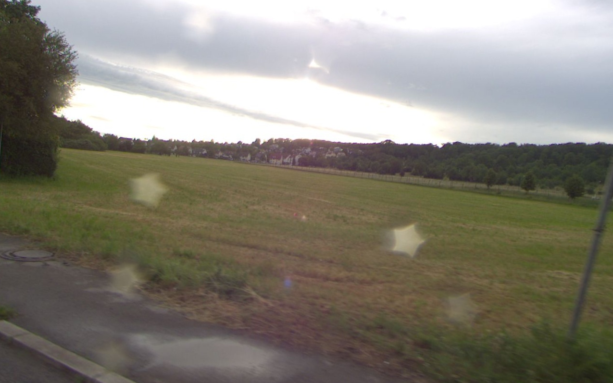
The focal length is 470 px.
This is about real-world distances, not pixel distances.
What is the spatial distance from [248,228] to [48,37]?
15.7m

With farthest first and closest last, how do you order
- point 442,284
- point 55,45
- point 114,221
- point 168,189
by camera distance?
point 168,189 → point 55,45 → point 114,221 → point 442,284

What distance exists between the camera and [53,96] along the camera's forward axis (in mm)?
20828

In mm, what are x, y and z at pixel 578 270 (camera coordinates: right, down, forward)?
(5925, 1663, 10519)

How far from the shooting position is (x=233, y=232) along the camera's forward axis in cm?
1045

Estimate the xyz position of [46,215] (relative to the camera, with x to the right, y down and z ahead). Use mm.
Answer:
(-5315, 476, 9597)

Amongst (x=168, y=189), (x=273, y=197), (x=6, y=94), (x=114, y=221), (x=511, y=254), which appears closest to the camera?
(x=114, y=221)

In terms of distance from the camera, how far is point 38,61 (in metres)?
20.3

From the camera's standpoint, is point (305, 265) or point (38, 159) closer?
point (305, 265)

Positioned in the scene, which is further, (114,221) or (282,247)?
(114,221)

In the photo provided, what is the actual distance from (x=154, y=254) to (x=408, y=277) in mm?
4047

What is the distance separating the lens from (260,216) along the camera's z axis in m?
17.6

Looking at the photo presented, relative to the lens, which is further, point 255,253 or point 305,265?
point 255,253

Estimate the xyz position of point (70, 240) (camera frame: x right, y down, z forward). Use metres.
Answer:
(-3.46, 0.70, 6.89)

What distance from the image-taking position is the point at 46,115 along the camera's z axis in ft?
73.4

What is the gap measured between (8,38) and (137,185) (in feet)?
33.6

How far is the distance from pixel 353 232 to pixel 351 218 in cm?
682

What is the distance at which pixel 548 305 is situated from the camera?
271 inches

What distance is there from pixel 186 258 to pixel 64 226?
3217 mm

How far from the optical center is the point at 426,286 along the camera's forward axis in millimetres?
7239

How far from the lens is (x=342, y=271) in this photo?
777cm

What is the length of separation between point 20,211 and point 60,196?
6852 millimetres

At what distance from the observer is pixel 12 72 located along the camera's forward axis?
1881cm
